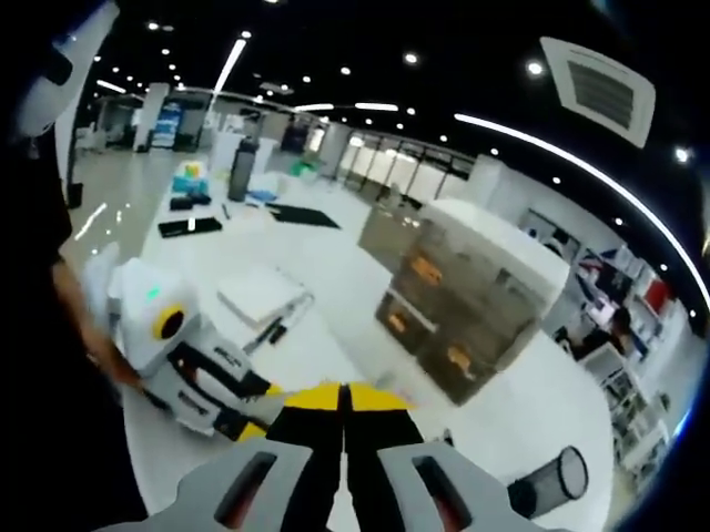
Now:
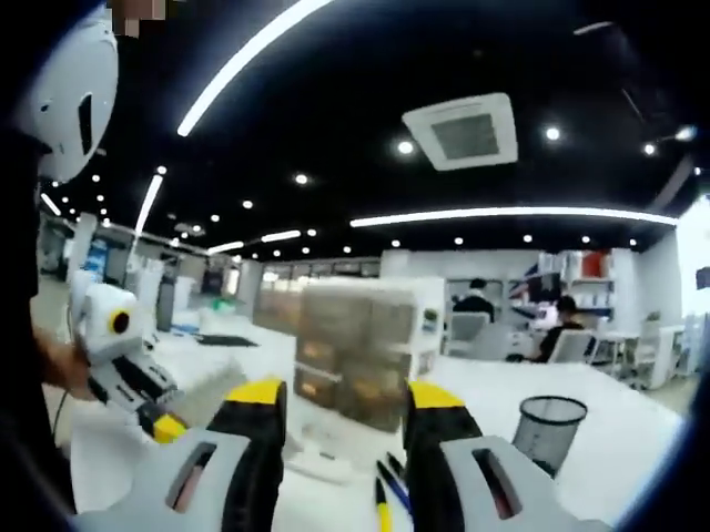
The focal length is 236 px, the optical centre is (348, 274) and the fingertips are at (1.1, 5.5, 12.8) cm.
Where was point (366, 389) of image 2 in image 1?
[460, 357]
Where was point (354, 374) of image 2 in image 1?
[453, 333]
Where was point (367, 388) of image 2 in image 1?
[462, 356]
